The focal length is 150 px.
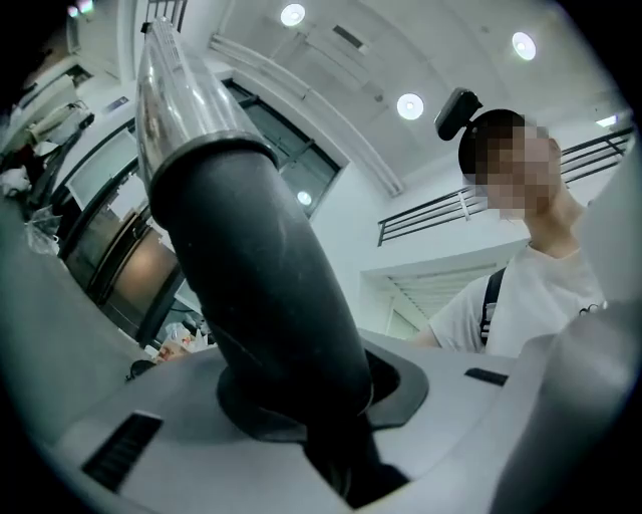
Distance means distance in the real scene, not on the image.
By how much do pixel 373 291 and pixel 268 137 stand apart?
3.865 m

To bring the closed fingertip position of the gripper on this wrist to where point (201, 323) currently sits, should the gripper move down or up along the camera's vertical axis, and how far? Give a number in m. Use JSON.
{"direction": "down", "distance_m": 0.898}

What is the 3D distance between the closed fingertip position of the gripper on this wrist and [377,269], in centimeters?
259.8

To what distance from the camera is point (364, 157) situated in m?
3.319

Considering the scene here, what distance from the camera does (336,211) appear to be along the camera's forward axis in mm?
2615

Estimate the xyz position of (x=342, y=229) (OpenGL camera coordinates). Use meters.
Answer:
(0.397, 0.433, -2.607)

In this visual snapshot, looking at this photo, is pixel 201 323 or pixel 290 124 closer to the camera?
pixel 201 323

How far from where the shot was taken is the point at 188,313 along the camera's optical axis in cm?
156.3

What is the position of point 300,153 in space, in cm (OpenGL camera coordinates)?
(-42.4, 222.9, -297.6)

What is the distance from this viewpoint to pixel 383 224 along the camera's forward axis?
318.4cm

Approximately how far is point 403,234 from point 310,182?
2.157 m

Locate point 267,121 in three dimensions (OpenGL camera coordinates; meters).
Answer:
(-1.196, 3.024, -2.722)

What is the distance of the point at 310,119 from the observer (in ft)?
9.222

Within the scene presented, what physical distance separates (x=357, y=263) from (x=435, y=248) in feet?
4.223

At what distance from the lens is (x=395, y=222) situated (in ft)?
9.691

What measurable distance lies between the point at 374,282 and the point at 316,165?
9.552ft

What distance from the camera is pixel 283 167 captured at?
2.673 meters

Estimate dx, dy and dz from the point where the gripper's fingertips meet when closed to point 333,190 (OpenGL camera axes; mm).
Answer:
(247, 1240, -2575)

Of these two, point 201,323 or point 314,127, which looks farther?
point 314,127

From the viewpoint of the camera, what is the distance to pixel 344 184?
9.535 feet

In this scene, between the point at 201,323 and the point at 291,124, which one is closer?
the point at 201,323

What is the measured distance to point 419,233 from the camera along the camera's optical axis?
226.8 centimetres

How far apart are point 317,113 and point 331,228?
287.3cm

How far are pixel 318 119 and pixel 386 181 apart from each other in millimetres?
2283

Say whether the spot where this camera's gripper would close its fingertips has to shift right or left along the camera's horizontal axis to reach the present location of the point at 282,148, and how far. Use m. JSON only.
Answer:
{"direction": "left", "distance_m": 0.807}
